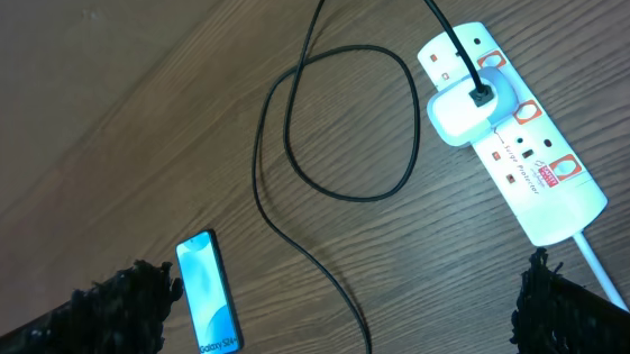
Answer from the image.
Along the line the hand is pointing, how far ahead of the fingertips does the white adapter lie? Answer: Around 8.4 in.
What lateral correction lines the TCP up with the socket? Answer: Right 5.9 in.
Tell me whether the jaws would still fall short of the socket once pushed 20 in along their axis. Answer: No.
